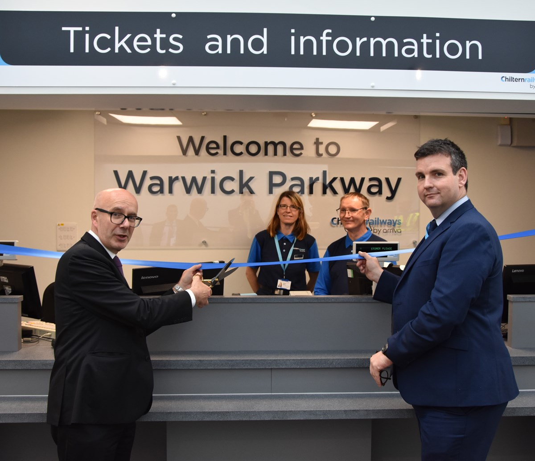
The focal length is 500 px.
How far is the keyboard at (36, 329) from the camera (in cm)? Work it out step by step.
Endpoints: (21, 325), (55, 331)
Physical size ≈ 21.6 cm
Apparent size = √((55 − 21)² + (331 − 325)²) = 35 px
Distance from the camera = focal length × physical size ÷ apparent size = 500 × 21.6 ÷ 35 = 308.6 cm
